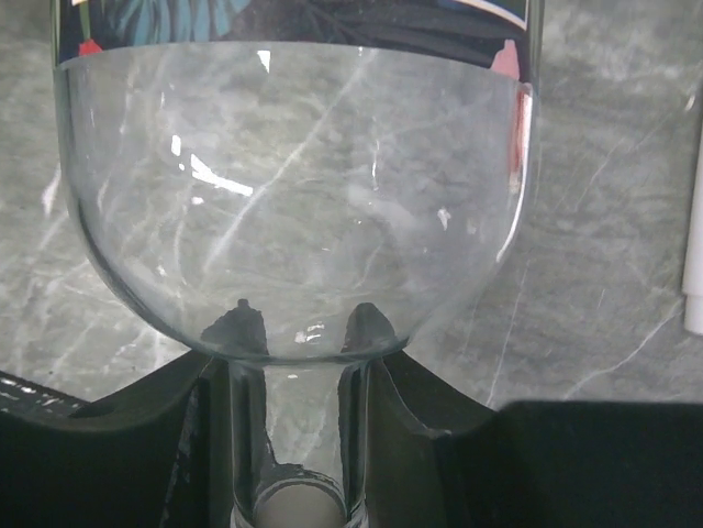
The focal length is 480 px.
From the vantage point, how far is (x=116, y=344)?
11.17 inches

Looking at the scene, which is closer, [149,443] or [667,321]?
[149,443]

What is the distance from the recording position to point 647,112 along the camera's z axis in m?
0.28

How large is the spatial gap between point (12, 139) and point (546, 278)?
0.33 m

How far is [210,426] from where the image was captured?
0.09 m

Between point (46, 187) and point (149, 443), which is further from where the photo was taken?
point (46, 187)

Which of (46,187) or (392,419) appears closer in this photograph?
(392,419)

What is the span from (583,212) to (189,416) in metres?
0.27

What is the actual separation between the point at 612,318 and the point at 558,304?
32mm

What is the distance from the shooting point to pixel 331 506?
0.11 metres

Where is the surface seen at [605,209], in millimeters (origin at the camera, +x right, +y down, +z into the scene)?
(145, -31, 282)

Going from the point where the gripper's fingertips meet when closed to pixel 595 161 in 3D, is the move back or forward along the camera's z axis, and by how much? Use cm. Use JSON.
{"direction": "forward", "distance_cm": 13.1}

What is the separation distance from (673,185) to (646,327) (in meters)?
0.08

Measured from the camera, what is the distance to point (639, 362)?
0.29 meters

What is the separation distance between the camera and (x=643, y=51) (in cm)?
27.6

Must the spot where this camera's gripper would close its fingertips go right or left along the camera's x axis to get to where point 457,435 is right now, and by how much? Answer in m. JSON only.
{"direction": "right", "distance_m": 0.025}

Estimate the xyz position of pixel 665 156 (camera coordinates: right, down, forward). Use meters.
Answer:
(0.178, -0.061, 0.280)

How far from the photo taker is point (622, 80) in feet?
0.91

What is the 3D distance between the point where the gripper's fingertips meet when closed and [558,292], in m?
0.19

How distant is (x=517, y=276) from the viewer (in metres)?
0.28

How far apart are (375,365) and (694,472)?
3.02 inches

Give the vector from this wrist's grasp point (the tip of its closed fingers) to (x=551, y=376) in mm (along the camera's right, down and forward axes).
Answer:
(133, 48, 139)

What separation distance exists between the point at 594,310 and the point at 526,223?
0.07 m

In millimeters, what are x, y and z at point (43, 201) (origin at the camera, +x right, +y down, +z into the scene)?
(-188, -38, 277)

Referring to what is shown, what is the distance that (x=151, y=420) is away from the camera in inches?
2.52
